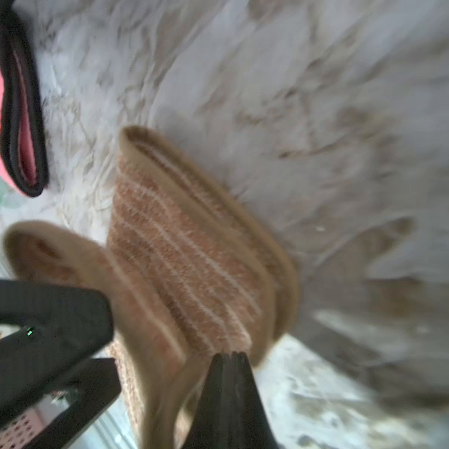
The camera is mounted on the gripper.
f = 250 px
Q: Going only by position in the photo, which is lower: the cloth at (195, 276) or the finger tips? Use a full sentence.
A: In the photo, the finger tips appear lower than the cloth at (195, 276).
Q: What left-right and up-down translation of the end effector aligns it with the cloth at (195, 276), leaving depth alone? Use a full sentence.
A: You point straight at the cloth at (195, 276) after moving 0.6 inches left and 0.9 inches up.
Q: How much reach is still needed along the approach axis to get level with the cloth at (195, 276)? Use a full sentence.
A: Along the gripper's pointing direction, the cloth at (195, 276) lies ahead of the fingertips by 0.8 inches.
